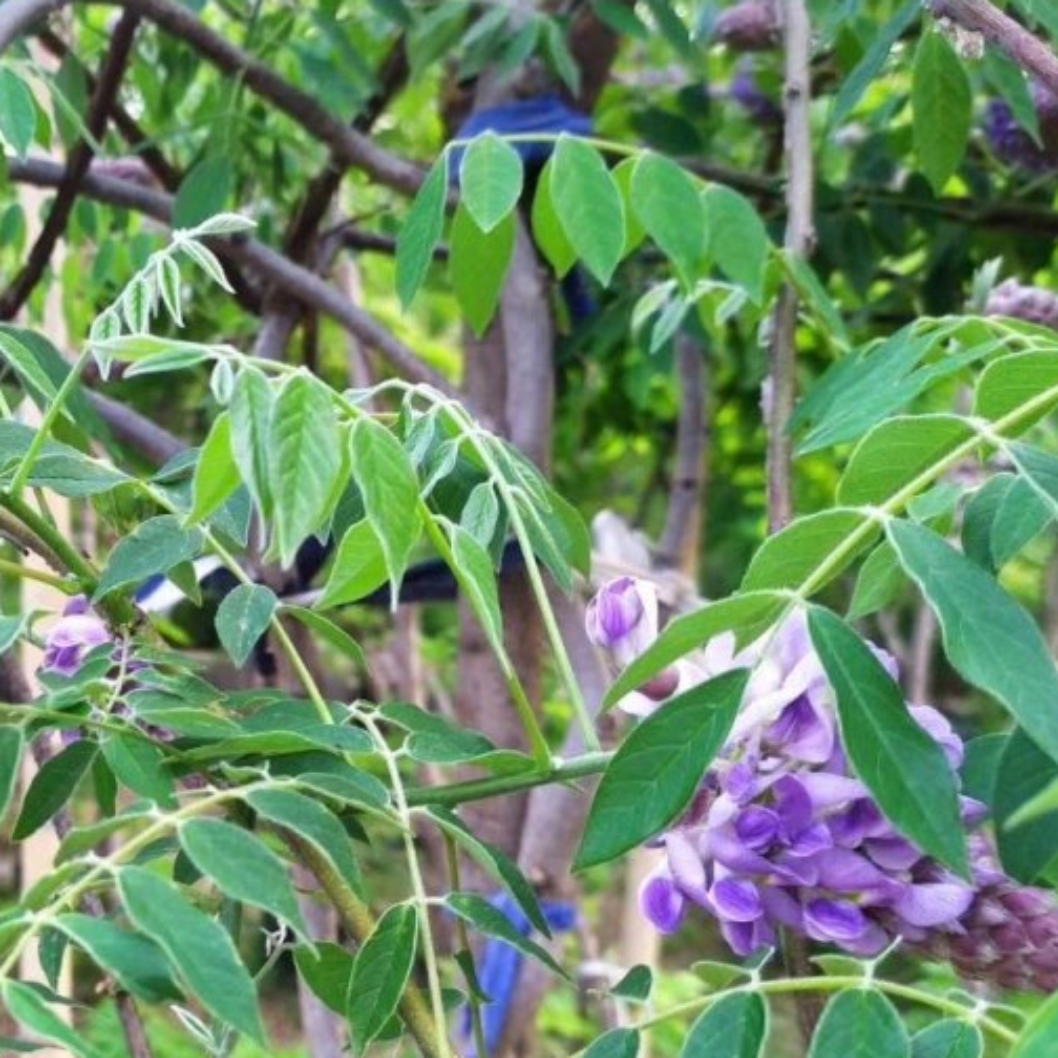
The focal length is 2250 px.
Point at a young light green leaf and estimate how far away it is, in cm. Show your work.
Location: (891, 744)
Endpoints: (815, 609), (966, 876)
Size in pixels = √((966 - 815)² + (876 - 609)²) = 307 px
Physical size ≈ 5.7 cm
Distance from the camera = focal length · physical size / size in pixels = 2250 · 5.7 / 307 = 41.8 cm
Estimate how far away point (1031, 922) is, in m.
0.452
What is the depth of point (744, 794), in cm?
45.8
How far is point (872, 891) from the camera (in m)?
0.460
